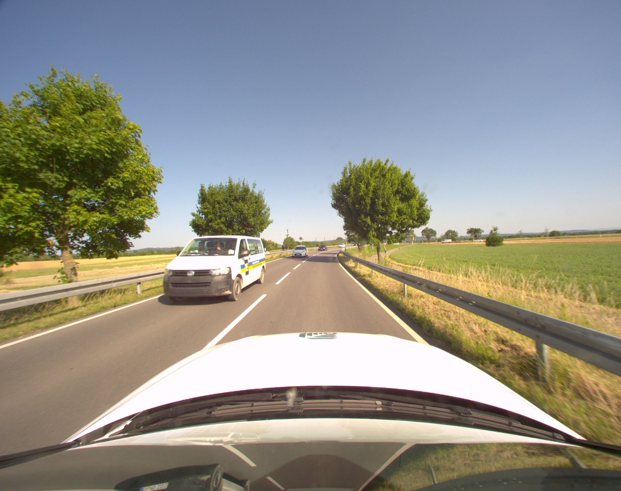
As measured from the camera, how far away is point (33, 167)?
6238 mm

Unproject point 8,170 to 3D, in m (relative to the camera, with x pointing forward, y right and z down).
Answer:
(6.14, -8.10, -1.92)

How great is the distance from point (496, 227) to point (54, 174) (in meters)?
91.8

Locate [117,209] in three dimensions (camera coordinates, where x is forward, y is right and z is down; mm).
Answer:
(8059, -6856, -1183)

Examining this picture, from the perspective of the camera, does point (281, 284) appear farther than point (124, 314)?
Yes

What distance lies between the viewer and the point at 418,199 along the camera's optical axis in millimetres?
20966

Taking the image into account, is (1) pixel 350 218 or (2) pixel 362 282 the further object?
(1) pixel 350 218

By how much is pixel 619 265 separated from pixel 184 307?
2783cm

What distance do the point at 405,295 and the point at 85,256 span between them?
45.1 ft

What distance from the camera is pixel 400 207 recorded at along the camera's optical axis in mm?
18507

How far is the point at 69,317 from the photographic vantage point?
5.02 metres

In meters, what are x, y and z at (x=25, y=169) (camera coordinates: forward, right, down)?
(6.32, -7.88, -2.01)

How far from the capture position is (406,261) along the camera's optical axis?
108 feet

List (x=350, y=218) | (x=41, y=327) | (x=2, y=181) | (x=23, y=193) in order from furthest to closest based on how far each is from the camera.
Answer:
(x=350, y=218)
(x=23, y=193)
(x=2, y=181)
(x=41, y=327)

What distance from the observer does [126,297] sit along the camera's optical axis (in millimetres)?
6728

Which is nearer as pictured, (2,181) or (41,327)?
(41,327)

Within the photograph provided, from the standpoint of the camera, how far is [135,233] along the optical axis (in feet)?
31.7

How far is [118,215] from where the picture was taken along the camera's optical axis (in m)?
8.30

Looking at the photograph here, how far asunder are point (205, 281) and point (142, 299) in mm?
1991

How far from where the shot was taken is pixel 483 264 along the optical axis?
78.4 feet

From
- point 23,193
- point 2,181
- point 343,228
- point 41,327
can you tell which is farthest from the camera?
point 343,228

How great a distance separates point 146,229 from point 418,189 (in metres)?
17.9

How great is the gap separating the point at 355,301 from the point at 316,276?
529 cm
